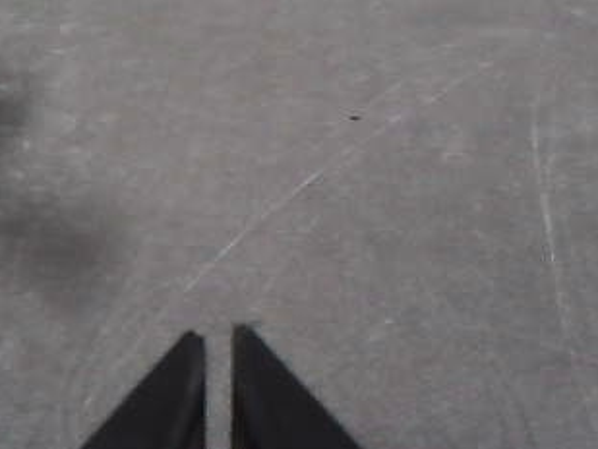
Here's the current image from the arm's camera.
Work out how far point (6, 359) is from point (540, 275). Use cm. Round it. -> I'd say 21cm.
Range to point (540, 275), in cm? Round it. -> 37cm from the camera.
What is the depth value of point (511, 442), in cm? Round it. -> Maybe 30cm.
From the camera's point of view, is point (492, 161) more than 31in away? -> No.
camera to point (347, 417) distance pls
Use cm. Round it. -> Point (347, 417) sits about 29cm away.
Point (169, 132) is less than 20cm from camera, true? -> No.
